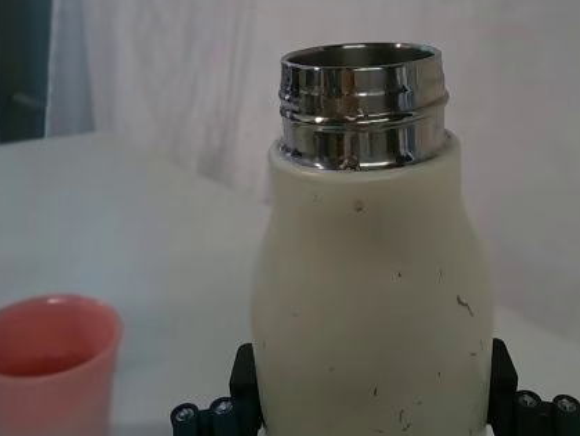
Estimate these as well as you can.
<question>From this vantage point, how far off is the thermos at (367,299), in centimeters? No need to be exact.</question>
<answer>About 13 centimeters.</answer>
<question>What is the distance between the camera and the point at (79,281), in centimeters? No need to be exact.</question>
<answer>About 48 centimeters.</answer>
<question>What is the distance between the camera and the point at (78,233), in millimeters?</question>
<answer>About 553 millimeters.</answer>
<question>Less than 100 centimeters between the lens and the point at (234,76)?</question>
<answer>Yes.</answer>
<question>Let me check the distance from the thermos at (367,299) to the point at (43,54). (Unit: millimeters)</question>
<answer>About 1239 millimeters.</answer>
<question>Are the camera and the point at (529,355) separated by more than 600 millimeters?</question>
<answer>No.</answer>
